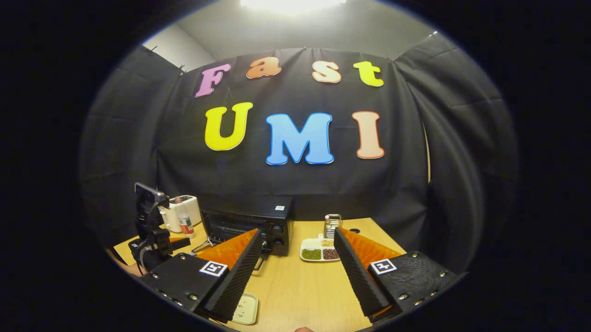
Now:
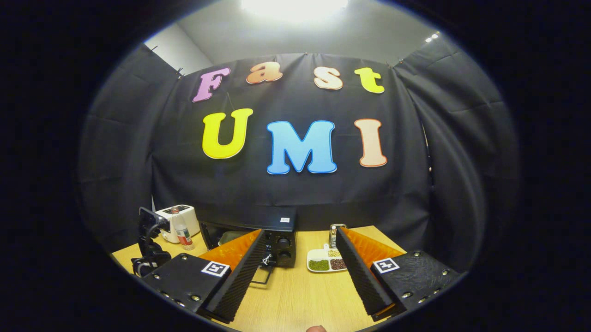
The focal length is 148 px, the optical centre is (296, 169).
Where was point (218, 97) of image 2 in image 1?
[219, 91]
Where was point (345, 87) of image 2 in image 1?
[343, 80]
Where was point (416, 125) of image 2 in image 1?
[414, 119]
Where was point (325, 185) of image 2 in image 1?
[322, 176]
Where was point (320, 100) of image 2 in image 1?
[318, 93]
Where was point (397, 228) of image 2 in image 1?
[394, 222]
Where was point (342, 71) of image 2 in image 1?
[341, 65]
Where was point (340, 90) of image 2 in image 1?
[338, 83]
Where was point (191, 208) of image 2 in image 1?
[194, 198]
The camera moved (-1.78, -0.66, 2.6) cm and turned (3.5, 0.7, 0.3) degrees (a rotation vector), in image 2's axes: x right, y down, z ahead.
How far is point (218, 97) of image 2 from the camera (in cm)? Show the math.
Same point in image 1: (219, 91)
Lens distortion: too large to triangulate
Depth ≈ 73.0 cm
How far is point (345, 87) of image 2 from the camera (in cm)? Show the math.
Same point in image 1: (343, 80)
Lens distortion: too large to triangulate
Depth ≈ 71.4 cm
